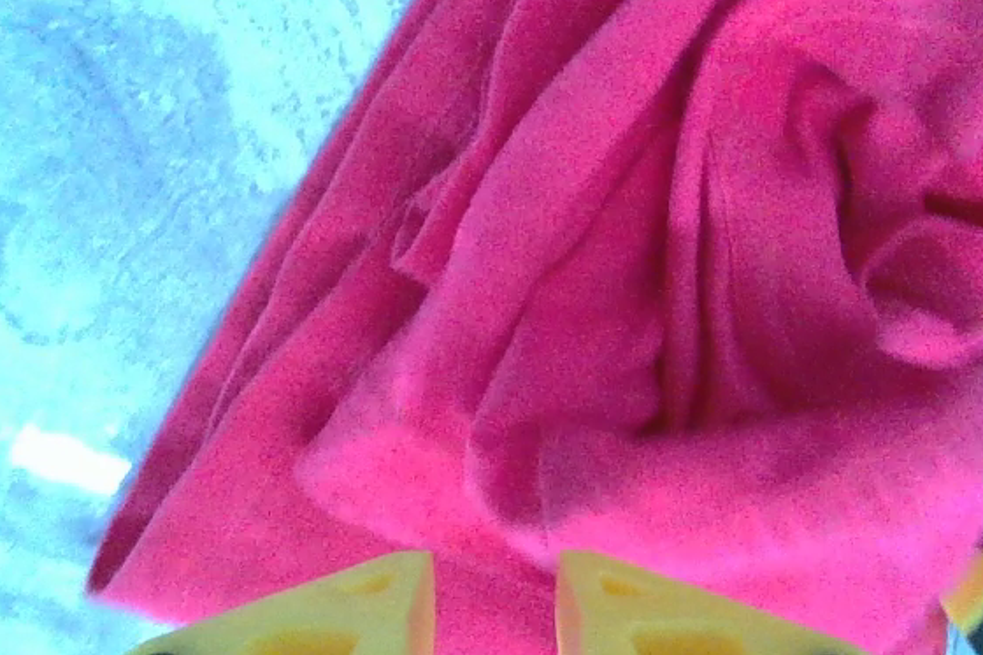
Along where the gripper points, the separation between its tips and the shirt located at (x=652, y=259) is 7.8 centimeters.
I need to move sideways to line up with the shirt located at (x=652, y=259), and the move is 3.5 centimeters right.
